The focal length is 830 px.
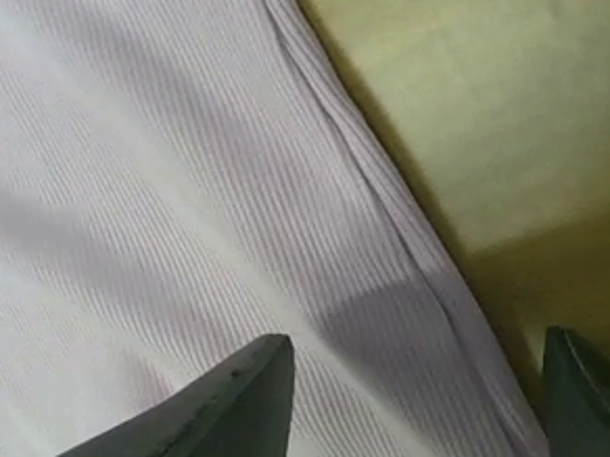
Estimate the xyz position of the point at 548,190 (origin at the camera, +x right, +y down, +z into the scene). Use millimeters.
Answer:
(42, -7, 139)

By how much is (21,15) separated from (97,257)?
0.183 ft

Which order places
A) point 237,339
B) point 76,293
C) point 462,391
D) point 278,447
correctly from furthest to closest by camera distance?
point 76,293
point 237,339
point 462,391
point 278,447

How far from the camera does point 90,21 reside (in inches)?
7.20

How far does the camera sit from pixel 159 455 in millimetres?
92

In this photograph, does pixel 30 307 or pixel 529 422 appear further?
pixel 30 307

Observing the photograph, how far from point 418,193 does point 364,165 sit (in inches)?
0.46

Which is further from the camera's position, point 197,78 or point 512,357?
point 197,78

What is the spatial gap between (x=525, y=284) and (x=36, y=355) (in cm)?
13.5

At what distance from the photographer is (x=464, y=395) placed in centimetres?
15.9

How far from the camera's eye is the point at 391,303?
0.534ft

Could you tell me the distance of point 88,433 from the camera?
22.3 centimetres

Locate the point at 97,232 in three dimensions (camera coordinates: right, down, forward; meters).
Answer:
(-0.047, 0.001, 0.200)

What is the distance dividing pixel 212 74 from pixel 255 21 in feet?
0.050

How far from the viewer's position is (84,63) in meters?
0.187

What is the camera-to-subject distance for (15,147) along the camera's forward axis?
20.6cm

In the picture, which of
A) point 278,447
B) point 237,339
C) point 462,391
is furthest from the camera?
point 237,339

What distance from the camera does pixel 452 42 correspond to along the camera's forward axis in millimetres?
141

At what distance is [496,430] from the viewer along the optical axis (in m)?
0.158

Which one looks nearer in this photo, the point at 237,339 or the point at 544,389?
the point at 544,389

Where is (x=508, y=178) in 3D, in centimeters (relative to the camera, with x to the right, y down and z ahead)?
(3.6, -0.9, 14.3)

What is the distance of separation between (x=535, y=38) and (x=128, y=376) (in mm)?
129

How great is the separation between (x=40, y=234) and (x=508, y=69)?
125mm
